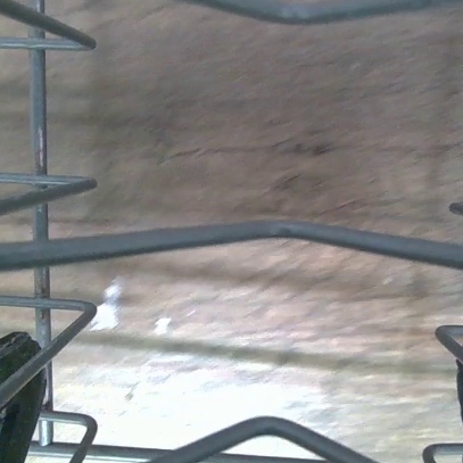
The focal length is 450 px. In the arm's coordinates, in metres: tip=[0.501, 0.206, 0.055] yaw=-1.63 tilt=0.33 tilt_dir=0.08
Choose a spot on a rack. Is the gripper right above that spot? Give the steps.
Rack: at (403, 2)
Spot straight below the gripper: (256, 306)
Offset right in the image ~ 0.038 m
Offset up in the image ~ 0.083 m
Image right, in the arm's axes = (cos(yaw), sin(yaw)) = (cos(-1.63), sin(-1.63)) = (-0.059, -0.998)
Image up, in the arm's axes = (-sin(yaw), cos(yaw)) = (0.998, -0.059)
Move = offset right * image right + offset up * image up = 0.038 * (-0.059, -0.998) + 0.083 * (0.998, -0.059) = (0.081, -0.043) m
Goal = tip + move = (0.501, 0.206) + (0.081, -0.043) = (0.582, 0.163) m
Distance to move = sqrt(0.081**2 + (-0.043)**2) = 0.092 m
Lined up (within 0.02 m)? 0.092 >= 0.02, so no
